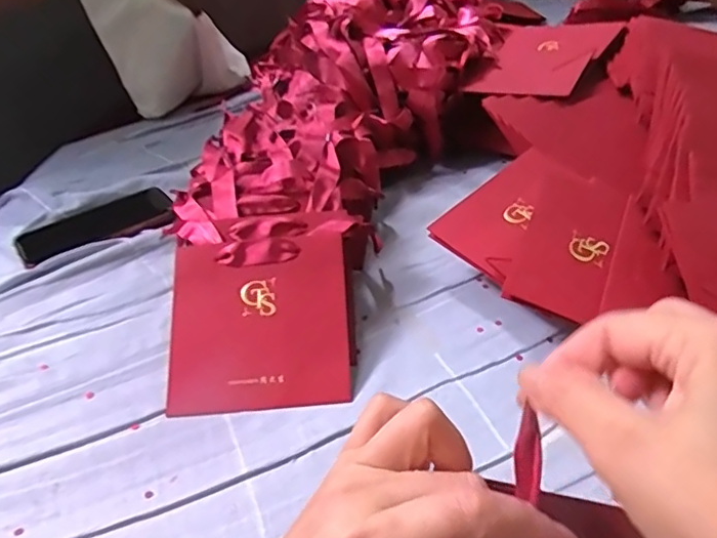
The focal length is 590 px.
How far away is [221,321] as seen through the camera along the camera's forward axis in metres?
0.47

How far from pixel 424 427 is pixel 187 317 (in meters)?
0.32

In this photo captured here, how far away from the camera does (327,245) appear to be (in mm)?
491

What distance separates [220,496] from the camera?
1.264 ft

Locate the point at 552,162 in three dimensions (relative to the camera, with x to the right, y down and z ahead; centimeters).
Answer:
(18.0, -9.8, 54.4)

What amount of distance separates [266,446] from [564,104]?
44.7 centimetres

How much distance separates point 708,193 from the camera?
46.5 cm

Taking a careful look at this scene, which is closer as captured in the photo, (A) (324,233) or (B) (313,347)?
(B) (313,347)

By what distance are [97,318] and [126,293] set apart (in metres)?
0.03

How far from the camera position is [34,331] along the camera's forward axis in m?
0.53

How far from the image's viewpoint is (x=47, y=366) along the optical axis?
0.49m

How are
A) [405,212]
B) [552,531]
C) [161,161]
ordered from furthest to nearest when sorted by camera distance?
[161,161] > [405,212] > [552,531]

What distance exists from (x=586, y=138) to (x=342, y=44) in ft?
1.00

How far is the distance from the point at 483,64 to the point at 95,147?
53.8 centimetres

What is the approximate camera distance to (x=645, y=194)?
1.595ft

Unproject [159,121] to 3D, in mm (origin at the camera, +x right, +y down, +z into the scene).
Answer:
(-295, -218, 885)

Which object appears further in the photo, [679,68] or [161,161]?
[161,161]

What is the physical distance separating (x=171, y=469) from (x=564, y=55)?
56.8cm

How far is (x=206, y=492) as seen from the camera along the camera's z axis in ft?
1.27

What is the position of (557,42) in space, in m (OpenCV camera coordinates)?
(0.229, -0.259, 0.677)

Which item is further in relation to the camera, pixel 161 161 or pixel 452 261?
pixel 161 161

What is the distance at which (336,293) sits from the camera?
0.47m

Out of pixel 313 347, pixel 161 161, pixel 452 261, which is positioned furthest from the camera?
pixel 161 161
